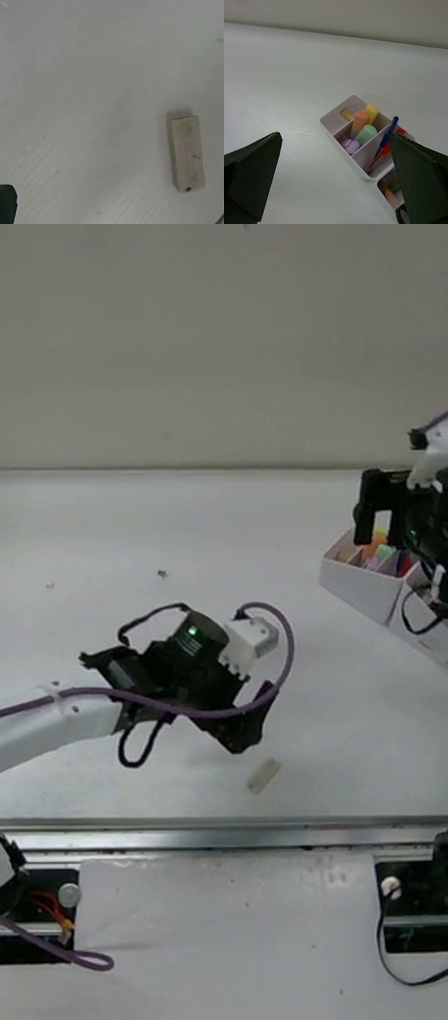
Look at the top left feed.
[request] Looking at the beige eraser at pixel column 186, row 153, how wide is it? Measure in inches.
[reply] 0.8 inches.
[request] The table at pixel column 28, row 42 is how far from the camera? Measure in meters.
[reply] 0.222 meters.
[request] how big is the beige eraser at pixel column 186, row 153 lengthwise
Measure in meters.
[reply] 0.055 meters.
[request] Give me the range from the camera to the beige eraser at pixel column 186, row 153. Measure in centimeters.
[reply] 24.6 centimeters.
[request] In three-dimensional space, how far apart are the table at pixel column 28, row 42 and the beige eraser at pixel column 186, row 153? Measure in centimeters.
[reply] 12.9 centimeters.
